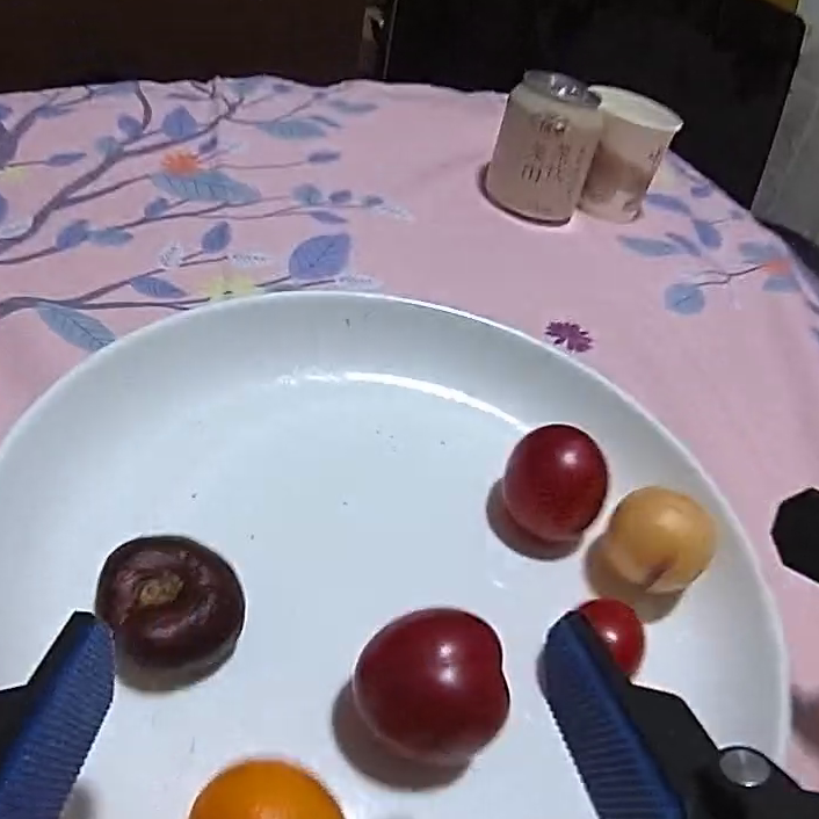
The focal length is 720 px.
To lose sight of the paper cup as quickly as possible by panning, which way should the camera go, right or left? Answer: left
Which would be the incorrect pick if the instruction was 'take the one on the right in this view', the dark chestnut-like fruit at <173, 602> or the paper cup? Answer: the dark chestnut-like fruit
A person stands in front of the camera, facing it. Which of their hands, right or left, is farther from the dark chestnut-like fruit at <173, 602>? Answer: left
